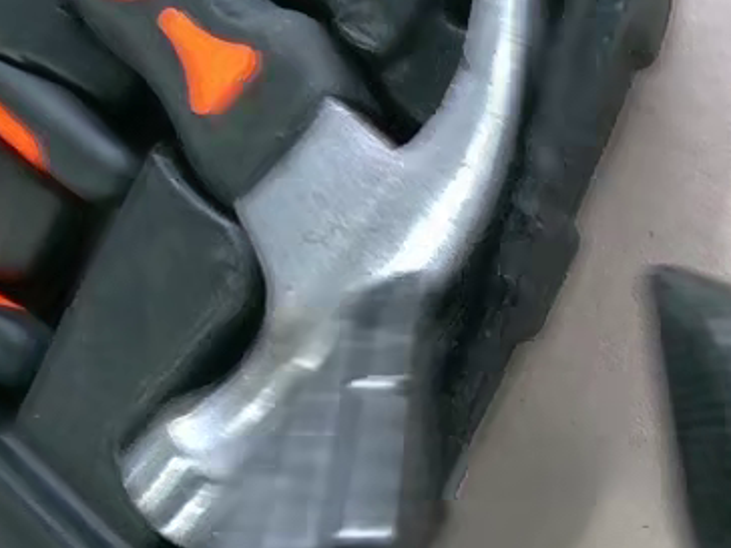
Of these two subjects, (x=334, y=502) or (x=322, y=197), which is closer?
(x=334, y=502)

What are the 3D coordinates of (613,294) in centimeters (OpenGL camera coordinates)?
(3.4, -0.3, -10.5)

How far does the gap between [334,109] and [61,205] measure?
0.062 meters

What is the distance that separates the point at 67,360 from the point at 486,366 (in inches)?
2.88

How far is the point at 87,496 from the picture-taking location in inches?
5.18

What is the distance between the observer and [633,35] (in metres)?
0.093

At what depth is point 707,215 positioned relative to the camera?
0.331ft

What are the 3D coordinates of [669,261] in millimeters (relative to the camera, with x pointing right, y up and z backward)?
(41, 2, -103)

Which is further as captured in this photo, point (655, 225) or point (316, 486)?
point (655, 225)

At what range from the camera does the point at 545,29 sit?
0.321 feet

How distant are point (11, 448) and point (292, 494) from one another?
93 millimetres

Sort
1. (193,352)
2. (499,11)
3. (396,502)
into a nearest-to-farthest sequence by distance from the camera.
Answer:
(396,502) < (499,11) < (193,352)

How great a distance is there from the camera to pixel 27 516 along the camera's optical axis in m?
0.131

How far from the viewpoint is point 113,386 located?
0.429 ft

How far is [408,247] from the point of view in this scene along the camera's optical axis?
9.9cm

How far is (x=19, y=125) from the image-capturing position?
14.5 centimetres

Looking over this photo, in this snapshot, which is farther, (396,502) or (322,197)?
(322,197)

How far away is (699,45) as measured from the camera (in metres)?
0.102

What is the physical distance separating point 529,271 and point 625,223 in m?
0.018

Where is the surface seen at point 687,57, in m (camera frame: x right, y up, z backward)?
(0.044, 0.030, -0.103)

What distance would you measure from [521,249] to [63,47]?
97mm

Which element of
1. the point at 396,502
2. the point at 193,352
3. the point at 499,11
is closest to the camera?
the point at 396,502

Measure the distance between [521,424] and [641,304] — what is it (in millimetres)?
23
